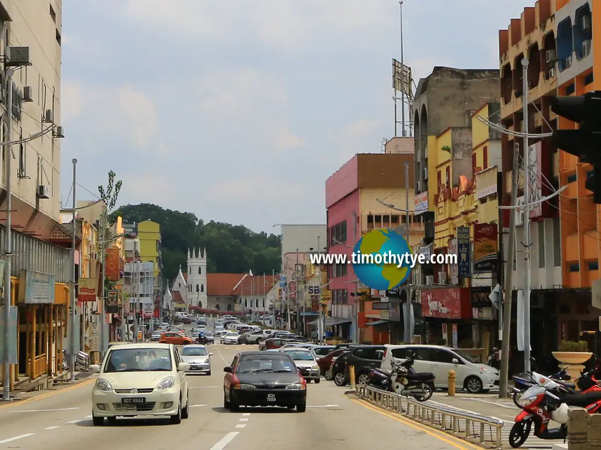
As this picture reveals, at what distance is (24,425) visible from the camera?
21373mm

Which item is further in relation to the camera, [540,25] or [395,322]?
[395,322]

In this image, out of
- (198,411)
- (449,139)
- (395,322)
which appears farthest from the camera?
(395,322)

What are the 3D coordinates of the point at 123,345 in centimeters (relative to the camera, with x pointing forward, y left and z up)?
(2147, 372, -254)

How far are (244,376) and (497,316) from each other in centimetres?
2612

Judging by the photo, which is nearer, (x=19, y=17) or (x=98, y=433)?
(x=98, y=433)

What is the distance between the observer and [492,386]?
36.5 m

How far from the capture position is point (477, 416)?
17.9 m

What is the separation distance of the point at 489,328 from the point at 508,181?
8872 mm

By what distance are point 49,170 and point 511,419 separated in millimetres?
37854

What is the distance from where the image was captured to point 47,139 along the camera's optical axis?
55145mm

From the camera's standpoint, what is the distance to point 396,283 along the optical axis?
211 feet

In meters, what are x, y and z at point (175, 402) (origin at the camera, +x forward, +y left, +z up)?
(20.13, 2.45, -3.49)

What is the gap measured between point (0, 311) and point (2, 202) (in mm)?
5389

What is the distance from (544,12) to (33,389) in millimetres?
26692

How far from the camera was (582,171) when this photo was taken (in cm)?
3913

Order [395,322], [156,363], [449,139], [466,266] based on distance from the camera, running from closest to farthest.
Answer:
[156,363]
[466,266]
[449,139]
[395,322]

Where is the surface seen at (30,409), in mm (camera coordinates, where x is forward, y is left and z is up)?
(28289, 7465, -5096)

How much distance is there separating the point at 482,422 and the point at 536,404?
1390 mm

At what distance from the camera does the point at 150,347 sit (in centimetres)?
2168

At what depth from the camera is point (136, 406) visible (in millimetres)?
19709

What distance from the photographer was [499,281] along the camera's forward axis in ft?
163

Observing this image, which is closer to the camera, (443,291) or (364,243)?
(443,291)
